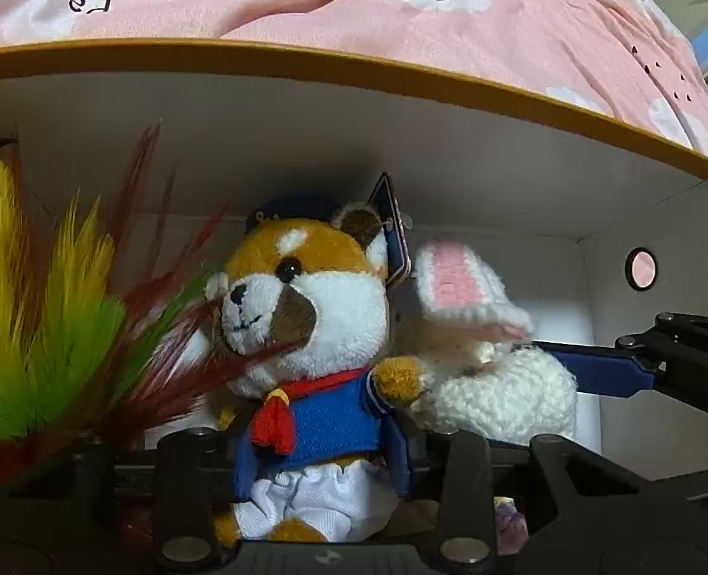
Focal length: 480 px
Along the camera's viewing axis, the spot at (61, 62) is 9.2 cm out.
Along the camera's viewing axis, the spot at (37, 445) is 9.5 cm out.
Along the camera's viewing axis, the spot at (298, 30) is 27.8 cm out.
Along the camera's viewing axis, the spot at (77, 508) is 6.0 cm out.
